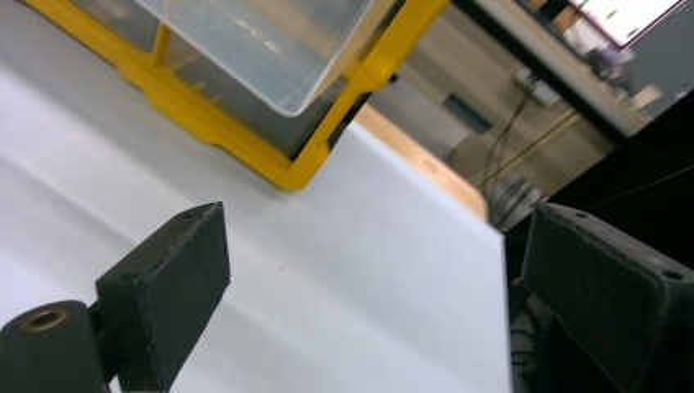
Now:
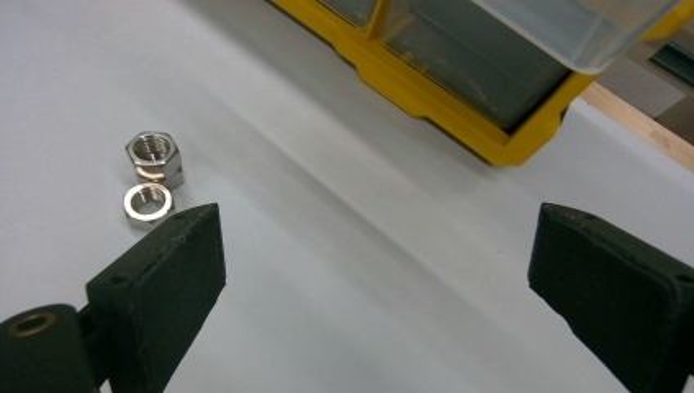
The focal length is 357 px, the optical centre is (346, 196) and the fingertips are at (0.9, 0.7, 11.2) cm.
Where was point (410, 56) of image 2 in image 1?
[202, 86]
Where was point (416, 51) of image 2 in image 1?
[210, 81]
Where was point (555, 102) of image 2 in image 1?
[319, 133]
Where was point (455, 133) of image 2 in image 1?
[246, 160]
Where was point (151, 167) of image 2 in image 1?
out of view
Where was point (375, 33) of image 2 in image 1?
[161, 61]
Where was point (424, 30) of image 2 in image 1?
[213, 65]
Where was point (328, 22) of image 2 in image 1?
[108, 43]
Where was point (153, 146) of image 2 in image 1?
out of view
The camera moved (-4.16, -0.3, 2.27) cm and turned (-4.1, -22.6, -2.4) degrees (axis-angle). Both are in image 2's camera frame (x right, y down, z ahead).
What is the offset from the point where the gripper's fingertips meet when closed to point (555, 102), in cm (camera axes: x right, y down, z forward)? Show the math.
In image 1: (319, 133)
Lens distortion: small
Corrected for the turn = (319, 133) rotated by (4.1, 22.6, 2.4) degrees = (468, 104)
Parallax in x = 468 − 555 = -87 px
Pixels from centre = 468 − 346 = 122 px
Depth = (focal length × move right − pixels from centre × move ahead) / parallax = (357 × (-4.16) − 122 × 2.27) / (-87) = (-1485.12 − 276.94) / (-87) = -1762.06 / (-87) = 20.3 cm
Right of the camera = (x − centre x) × depth / focal length = (555 − 346) × 20.3 / 357 = 11.9 cm
Down from the camera = (y − centre y) × depth / focal length = (102 − 196) × 20.3 / 357 = -5.3 cm
From the fingertips = (right, down, depth) − fingertips = (11.9, -5.3, 20.3) − (0.9, 0.7, 11.2) = (11.0, -6.0, 9.1) cm
If I closed now, would that point be between the fingertips? no
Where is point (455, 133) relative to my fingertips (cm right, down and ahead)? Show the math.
In image 1: (246, 160)
Lens distortion: small
Corrected for the turn = (246, 160) rotated by (4.1, 22.6, 2.4) degrees = (391, 134)
Parallax in x = 391 − 455 = -64 px
Pixels from centre = 391 − 346 = 45 px
Depth = (focal length × move right − pixels from centre × move ahead) / parallax = (357 × (-4.16) − 45 × 2.27) / (-64) = (-1485.12 − 102.15) / (-64) = -1587.27 / (-64) = 24.8 cm
Right of the camera = (x − centre x) × depth / focal length = (455 − 346) × 24.8 / 357 = 7.6 cm
Down from the camera = (y − centre y) × depth / focal length = (133 − 196) × 24.8 / 357 = -4.4 cm
From the fingertips = (right, down, depth) − fingertips = (7.6, -4.4, 24.8) − (0.9, 0.7, 11.2) = (6.7, -5.1, 13.6) cm
If I closed now, would that point be between the fingertips? no
